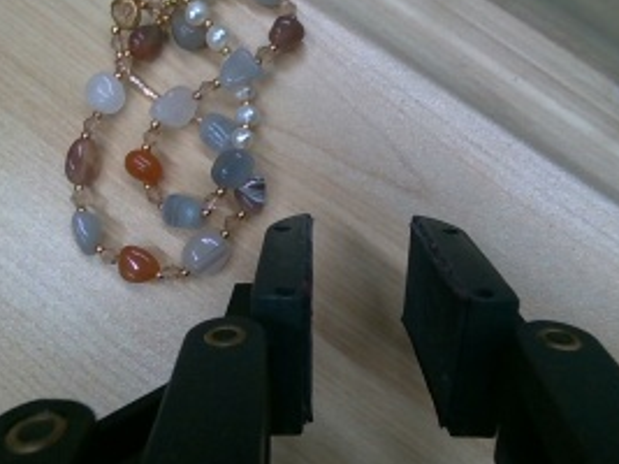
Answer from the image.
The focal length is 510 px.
1. Work out how far the point at 26,254 is from the camera's viewpoint.
12.2 centimeters, roughly.
2. i need the depth for the point at 330,305
Maybe 11.8 centimeters.
3. For the log: distance between the point at 367,131 and the point at 337,145?
It's about 0.8 centimeters.
4. Measure the straight-line distance from the point at 603,207 to the point at 321,61.
Best guess: 7.7 centimeters.
5. Please report the distance between the lens and the point at 367,131.
Somewhere near 12.3 centimeters.
6. what depth is the point at 603,207 at
Roughly 11.8 centimeters.
